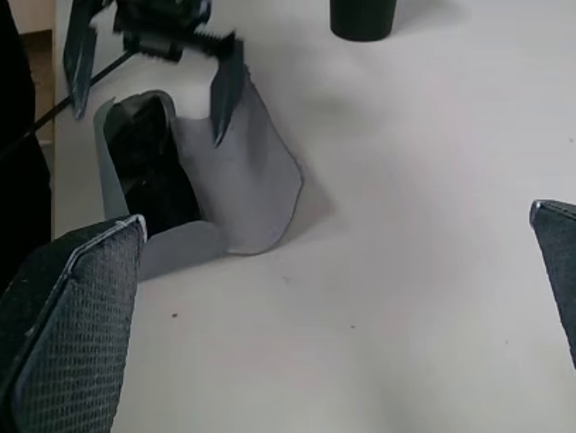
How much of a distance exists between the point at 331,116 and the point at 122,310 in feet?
1.117

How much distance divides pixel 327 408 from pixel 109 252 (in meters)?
0.178

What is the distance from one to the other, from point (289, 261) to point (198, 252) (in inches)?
1.92

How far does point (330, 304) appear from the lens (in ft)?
0.921

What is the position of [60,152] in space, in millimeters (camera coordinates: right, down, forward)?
(-156, -45, 380)

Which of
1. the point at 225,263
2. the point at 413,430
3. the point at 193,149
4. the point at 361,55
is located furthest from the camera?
the point at 361,55

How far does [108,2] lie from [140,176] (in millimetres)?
102

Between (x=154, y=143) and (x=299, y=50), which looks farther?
(x=299, y=50)

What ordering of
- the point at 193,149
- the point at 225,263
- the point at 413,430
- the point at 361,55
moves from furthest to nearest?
the point at 361,55 → the point at 193,149 → the point at 225,263 → the point at 413,430

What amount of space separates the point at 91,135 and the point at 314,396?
0.252 meters

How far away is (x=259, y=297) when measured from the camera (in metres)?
0.285

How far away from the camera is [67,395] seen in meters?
0.067

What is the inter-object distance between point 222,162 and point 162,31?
91mm

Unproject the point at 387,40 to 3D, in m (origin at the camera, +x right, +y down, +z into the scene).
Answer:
(0.093, -0.165, 0.513)

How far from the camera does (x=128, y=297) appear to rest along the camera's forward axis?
0.090 meters

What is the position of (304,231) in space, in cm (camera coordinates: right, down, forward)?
(1.0, 0.8, 31.9)

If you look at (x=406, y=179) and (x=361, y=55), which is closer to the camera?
(x=406, y=179)

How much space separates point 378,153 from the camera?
14.75 inches

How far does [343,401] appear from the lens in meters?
0.241

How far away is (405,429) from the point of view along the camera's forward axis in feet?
0.758

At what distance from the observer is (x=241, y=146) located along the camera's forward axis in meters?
0.379

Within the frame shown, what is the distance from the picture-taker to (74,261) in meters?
0.073

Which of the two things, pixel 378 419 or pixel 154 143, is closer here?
pixel 378 419
